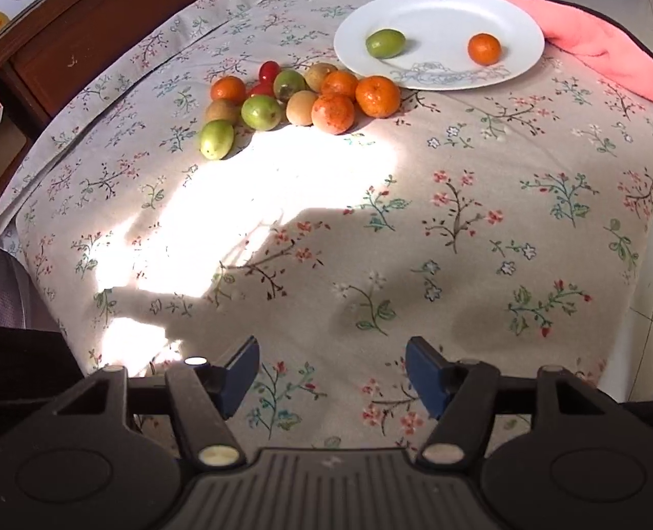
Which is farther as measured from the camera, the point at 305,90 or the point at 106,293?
the point at 305,90

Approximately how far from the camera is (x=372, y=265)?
0.719 ft

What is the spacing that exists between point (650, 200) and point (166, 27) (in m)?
0.568

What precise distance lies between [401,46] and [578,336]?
0.892 ft

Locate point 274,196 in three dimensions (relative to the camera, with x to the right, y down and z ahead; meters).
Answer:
(-0.035, -0.046, 0.257)

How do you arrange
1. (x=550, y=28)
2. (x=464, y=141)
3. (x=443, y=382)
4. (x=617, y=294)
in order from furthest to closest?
(x=550, y=28) → (x=464, y=141) → (x=617, y=294) → (x=443, y=382)

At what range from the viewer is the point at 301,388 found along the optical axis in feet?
0.639

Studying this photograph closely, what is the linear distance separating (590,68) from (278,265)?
35.0 centimetres

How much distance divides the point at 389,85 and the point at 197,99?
7.97 inches

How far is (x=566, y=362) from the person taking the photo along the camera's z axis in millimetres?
170

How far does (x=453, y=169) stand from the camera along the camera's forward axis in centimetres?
24.0

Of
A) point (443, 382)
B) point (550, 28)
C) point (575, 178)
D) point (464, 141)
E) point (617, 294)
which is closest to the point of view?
point (443, 382)

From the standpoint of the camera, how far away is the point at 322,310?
212mm

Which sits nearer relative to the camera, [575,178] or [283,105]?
[575,178]

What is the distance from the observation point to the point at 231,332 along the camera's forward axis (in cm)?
21.6

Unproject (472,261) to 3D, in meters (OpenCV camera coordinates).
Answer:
(0.084, -0.002, 0.208)

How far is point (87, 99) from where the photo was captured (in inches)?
14.53

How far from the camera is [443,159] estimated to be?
246 millimetres

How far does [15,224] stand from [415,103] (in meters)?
0.479

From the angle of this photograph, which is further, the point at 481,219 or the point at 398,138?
the point at 398,138

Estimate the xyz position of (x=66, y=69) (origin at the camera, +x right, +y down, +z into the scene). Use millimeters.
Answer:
(-326, -241, 348)

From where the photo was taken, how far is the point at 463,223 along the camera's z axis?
220 millimetres

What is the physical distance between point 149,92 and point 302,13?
0.215m
